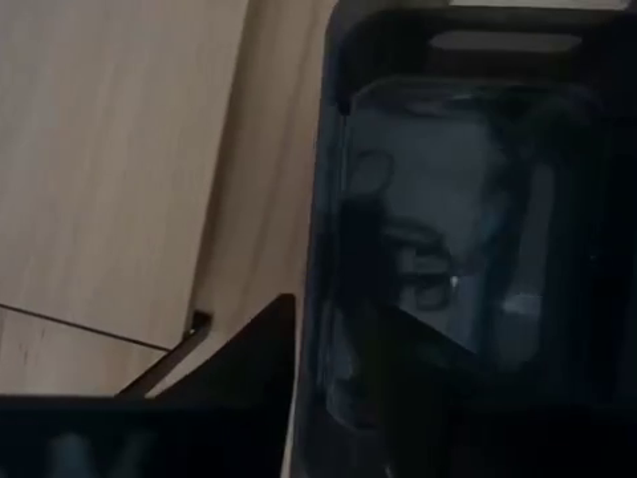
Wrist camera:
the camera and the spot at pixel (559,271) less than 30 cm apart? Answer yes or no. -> Yes
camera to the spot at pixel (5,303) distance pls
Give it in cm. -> 22.3 cm
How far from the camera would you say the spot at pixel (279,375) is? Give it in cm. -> 7.1 cm
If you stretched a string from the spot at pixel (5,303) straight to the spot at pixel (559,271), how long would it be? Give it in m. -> 0.281 m
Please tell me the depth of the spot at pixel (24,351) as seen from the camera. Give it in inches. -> 10.4 in
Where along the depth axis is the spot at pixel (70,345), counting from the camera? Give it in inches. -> 10.3 in
